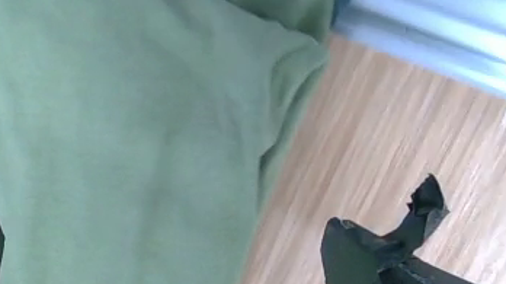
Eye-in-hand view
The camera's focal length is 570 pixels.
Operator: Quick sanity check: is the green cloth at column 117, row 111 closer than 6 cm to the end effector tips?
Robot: No.
